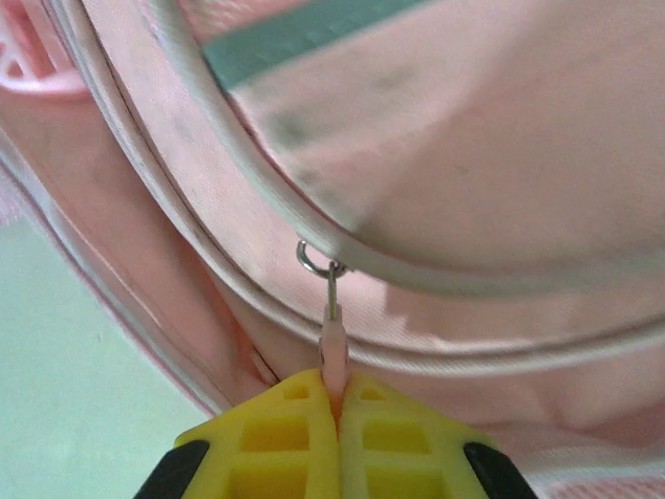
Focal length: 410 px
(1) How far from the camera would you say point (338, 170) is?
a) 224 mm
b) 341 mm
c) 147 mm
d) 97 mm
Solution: d
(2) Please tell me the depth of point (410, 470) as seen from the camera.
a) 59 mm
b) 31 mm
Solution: a
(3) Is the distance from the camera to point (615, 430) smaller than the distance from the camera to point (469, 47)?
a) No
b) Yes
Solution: a
